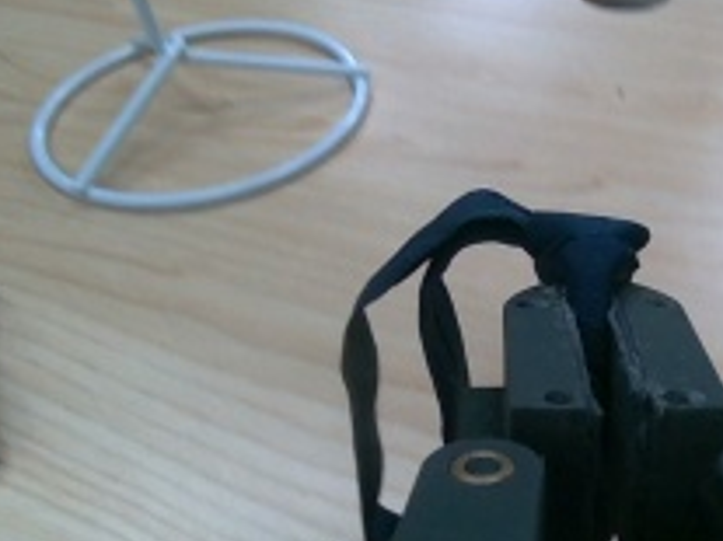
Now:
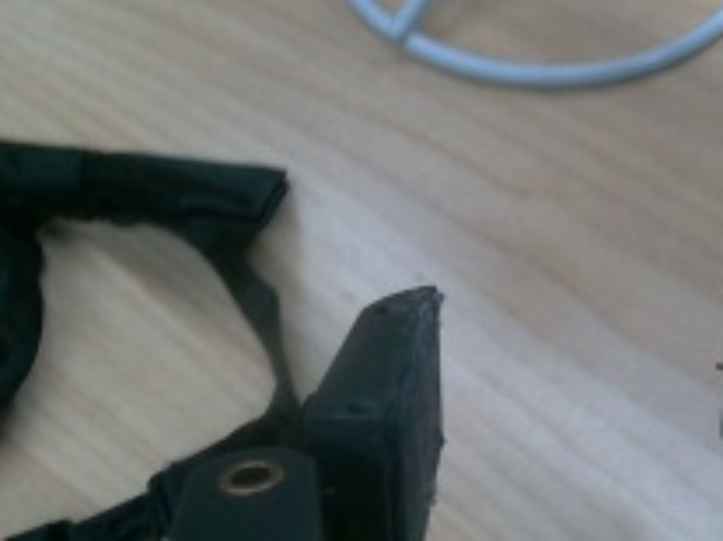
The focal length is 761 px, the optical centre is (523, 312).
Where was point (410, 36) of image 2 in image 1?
[89, 189]
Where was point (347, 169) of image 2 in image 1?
[38, 281]
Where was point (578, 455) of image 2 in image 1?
[213, 425]
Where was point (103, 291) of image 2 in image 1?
out of view
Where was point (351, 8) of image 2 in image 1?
[48, 183]
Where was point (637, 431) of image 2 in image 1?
[260, 400]
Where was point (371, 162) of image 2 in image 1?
[59, 274]
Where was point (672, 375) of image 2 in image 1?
[287, 361]
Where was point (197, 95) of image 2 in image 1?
out of view
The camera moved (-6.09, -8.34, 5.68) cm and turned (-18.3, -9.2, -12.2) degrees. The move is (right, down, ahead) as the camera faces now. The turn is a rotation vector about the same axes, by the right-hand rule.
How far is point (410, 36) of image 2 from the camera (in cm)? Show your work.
Match in image 1: (89, 189)
Lens distortion: small
Without the rotation = (89, 189) rotated by (18.3, 9.2, 12.2) degrees = (259, -147)
Parallax in y = -147 − 36 = -183 px
Pixels from centre = -147 − 312 = -459 px
Depth = (focal length × move down − pixels from centre × move ahead) ÷ parallax = (761 × (-8.34) − (-459) × 5.68) ÷ (-183) = (-6346.74 − (-2607.12)) ÷ (-183) = -3739.62 ÷ (-183) = 20.4 cm
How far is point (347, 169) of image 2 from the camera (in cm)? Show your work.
Match in image 1: (38, 281)
Lens distortion: small
Without the rotation = (38, 281) rotated by (18.3, 9.2, 12.2) degrees = (205, -52)
Parallax in y = -52 − 169 = -221 px
Pixels from centre = -52 − 312 = -364 px
Depth = (focal length × move down − pixels from centre × move ahead) ÷ parallax = (761 × (-8.34) − (-364) × 5.68) ÷ (-221) = (-6346.74 − (-2067.52)) ÷ (-221) = -4279.22 ÷ (-221) = 19.4 cm
